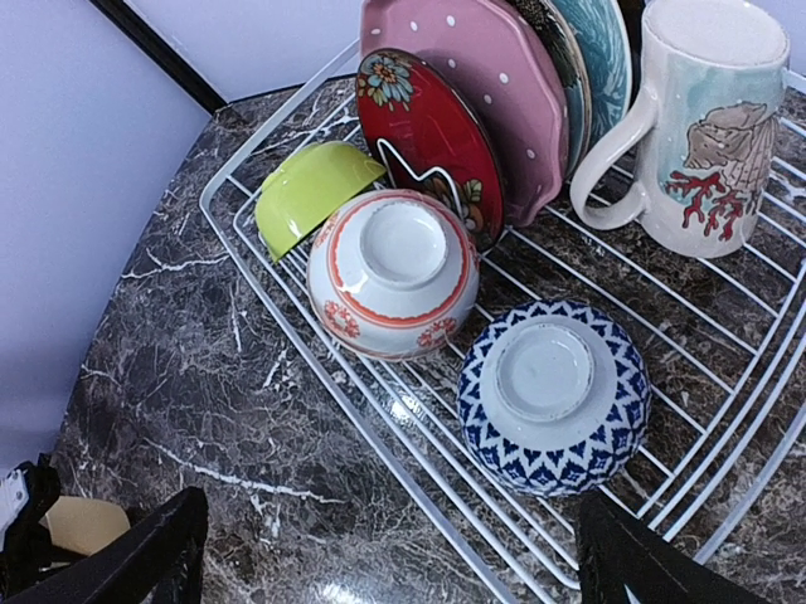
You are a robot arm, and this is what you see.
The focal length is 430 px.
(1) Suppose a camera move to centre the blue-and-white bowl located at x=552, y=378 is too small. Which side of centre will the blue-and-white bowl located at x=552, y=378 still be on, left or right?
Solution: Right.
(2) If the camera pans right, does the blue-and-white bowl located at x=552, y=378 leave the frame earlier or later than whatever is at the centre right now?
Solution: Later.
